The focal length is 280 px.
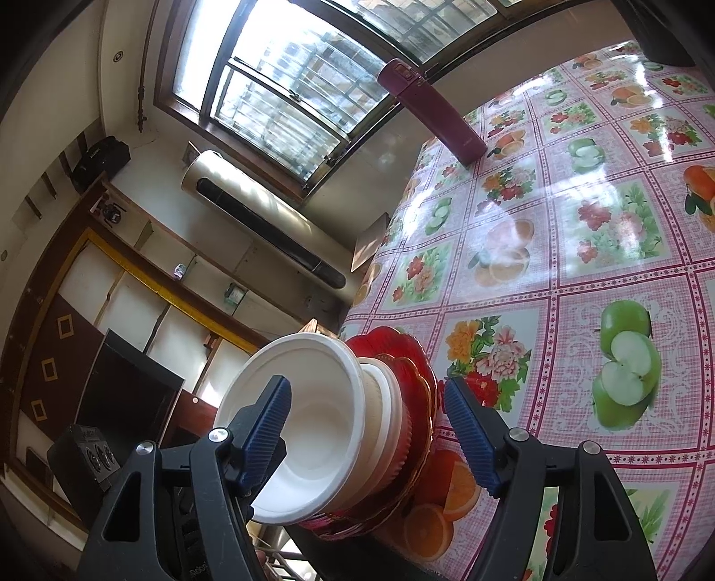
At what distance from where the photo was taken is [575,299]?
0.163m

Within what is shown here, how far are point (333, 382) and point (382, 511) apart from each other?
107 mm

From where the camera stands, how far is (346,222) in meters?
2.079

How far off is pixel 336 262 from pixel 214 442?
6.580ft

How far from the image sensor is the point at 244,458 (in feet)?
0.234

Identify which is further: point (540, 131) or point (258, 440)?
point (540, 131)

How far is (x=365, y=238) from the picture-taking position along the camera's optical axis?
1565 millimetres

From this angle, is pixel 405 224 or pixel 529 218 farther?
pixel 405 224

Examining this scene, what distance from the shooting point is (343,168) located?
1635mm

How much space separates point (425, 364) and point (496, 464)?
0.140 m

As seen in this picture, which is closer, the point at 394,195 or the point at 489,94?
the point at 489,94

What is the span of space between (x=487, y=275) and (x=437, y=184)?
11.57 inches

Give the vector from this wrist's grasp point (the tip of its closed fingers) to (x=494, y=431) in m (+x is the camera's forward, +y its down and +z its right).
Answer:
(-0.056, 0.002, 0.039)

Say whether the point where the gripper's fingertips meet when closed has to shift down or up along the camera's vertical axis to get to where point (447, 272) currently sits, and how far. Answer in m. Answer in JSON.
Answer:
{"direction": "up", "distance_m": 0.078}

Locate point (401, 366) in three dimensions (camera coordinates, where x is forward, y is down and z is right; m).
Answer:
(0.234, 0.051, 0.032)

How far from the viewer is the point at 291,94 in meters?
1.315

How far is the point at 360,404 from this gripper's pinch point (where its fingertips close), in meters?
0.038

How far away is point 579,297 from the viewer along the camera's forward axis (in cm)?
16.0

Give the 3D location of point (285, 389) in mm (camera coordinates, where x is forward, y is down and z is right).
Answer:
(114, 36, -35)

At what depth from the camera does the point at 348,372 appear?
182 mm

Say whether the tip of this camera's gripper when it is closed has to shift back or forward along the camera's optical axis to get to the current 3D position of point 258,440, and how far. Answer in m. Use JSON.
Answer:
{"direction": "back", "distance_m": 0.047}

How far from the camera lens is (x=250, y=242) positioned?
2095 mm

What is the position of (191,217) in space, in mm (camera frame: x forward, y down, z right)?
(1759, -703, -1349)

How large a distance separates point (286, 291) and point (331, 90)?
5.174 feet

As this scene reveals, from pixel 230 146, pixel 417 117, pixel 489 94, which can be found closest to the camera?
pixel 417 117

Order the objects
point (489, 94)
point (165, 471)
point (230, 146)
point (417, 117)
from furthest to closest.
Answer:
point (230, 146), point (489, 94), point (417, 117), point (165, 471)

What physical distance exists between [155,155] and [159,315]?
4.499 feet
